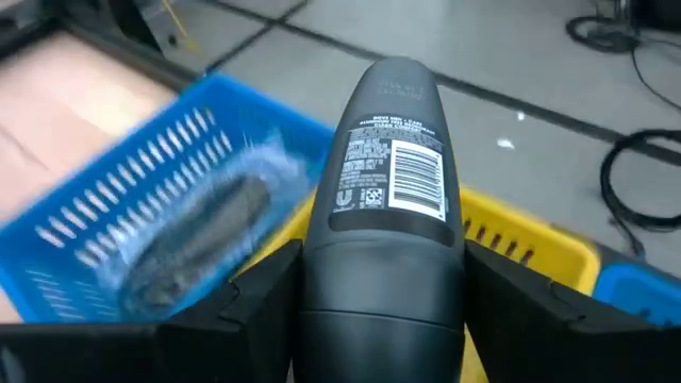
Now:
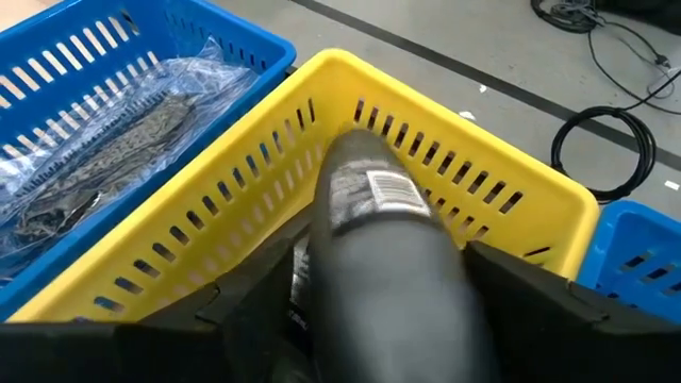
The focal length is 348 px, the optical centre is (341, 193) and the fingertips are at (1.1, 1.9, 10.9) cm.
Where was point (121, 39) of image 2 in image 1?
[202, 128]
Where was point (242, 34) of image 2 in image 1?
[296, 126]
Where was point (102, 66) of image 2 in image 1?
[189, 152]
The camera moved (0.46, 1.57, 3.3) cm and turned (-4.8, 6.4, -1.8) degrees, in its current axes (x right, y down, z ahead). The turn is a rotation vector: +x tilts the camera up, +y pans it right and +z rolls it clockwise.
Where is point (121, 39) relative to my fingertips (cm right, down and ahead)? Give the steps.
In image 1: (202, 128)
Lens distortion: small
Without the rotation = (202, 128) rotated by (4.8, -6.4, 1.8) degrees = (154, 88)
Disparity in y = 88 - 39 = 49 px
Pixels from centre = 88 - 193 = -105 px
Depth = (focal length · move down - pixels from centre · move ahead) / disparity = (348 · 1.57 - (-105) · 3.3) / 49 = (546.36 - (-346.5)) / 49 = 892.86 / 49 = 18.2 cm
Right of the camera ≈ -11.7 cm
Down from the camera ≈ -8.2 cm
Offset = (right, down, depth) - fingertips = (-11.7, -8.2, 18.2) - (1.1, 1.9, 10.9) = (-12.8, -10.1, 7.3) cm
Is that point where the fingertips would close? no
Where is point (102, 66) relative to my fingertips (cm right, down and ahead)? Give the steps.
In image 1: (189, 152)
Lens distortion: small
Without the rotation = (189, 152) rotated by (4.8, -6.4, 1.8) degrees = (139, 113)
Disparity in y = 113 - 66 = 47 px
Pixels from centre = 113 - 193 = -80 px
Depth = (focal length · move down - pixels from centre · move ahead) / disparity = (348 · 1.57 - (-80) · 3.3) / 47 = (546.36 - (-264)) / 47 = 810.36 / 47 = 17.2 cm
Right of the camera ≈ -12.0 cm
Down from the camera ≈ -6.4 cm
Offset = (right, down, depth) - fingertips = (-12.0, -6.4, 17.2) - (1.1, 1.9, 10.9) = (-13.1, -8.3, 6.3) cm
Is that point where the fingertips would close? no
